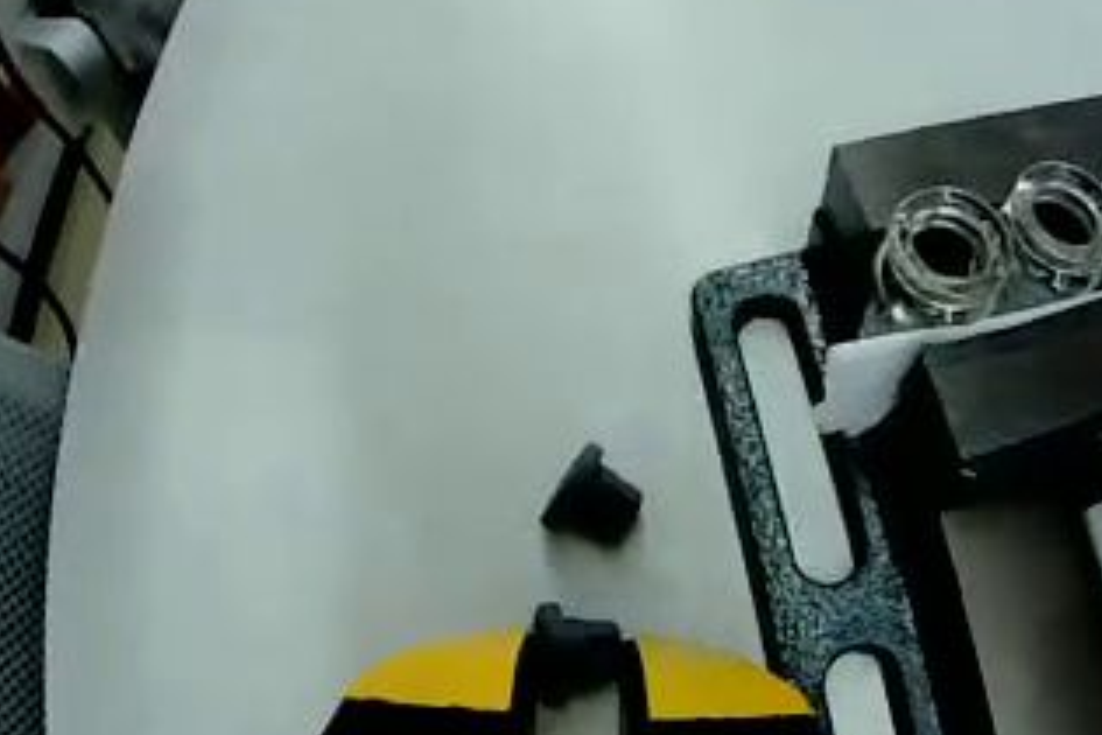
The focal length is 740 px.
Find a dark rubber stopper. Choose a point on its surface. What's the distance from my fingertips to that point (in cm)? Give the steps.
Where the fingertips would meet: pixel (586, 618), depth ≈ 12.5 cm
Dark rubber stopper: pixel (592, 502), depth ≈ 13.1 cm
Forward = object depth − fingertip depth = 13.1 − 12.5 = 0.6 cm
Right of the fingertips ≈ 0.1 cm
Down from the fingertips ≈ -2.1 cm
Distance = √(forward² + right² + down²) = √(0.6² + 0.1² + (-2.1)²) = 2.2 cm
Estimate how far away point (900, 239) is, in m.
0.104
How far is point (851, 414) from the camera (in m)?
0.108
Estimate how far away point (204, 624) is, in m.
0.142
